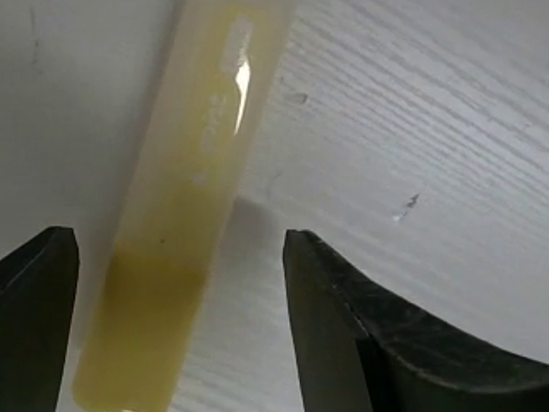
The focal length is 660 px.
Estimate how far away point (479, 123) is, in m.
0.161
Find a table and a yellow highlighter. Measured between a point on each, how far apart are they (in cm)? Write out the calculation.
Table: at (501, 96), depth ≈ 16.0 cm
Yellow highlighter: at (200, 146), depth ≈ 15.6 cm
Offset in the image plane ≈ 7.5 cm
Depth offset = 16.0 − 15.6 = 0.4 cm
Straight-line distance = √(offset in the image plane² + depth offset²) = √(7.5² + 0.4²) = 7.5 cm
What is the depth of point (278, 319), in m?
0.168
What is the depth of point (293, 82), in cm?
15.6
